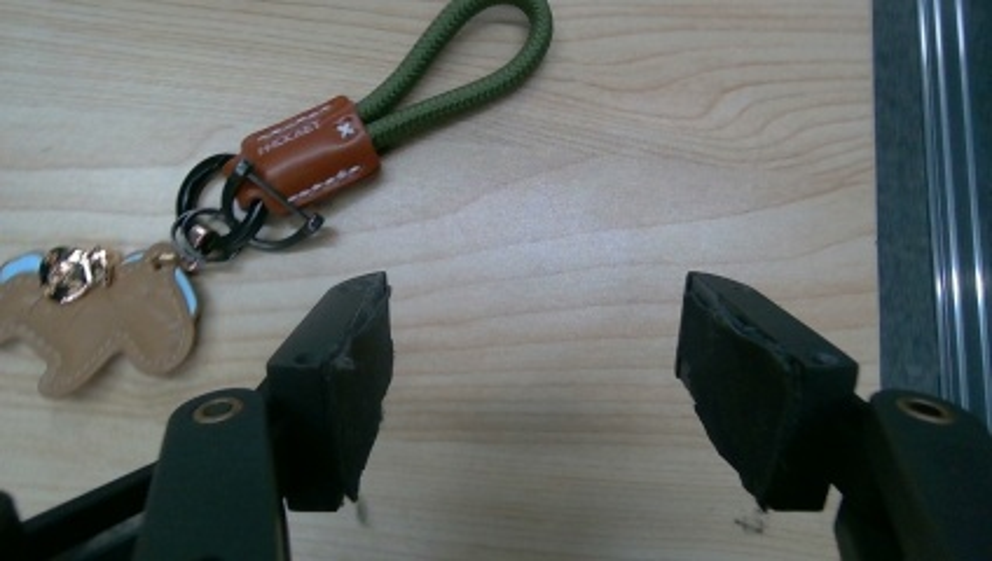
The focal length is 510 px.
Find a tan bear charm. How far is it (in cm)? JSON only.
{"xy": [106, 321], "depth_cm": 13.6}
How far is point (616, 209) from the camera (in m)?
0.15
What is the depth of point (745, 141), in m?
0.16
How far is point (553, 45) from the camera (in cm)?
15.6
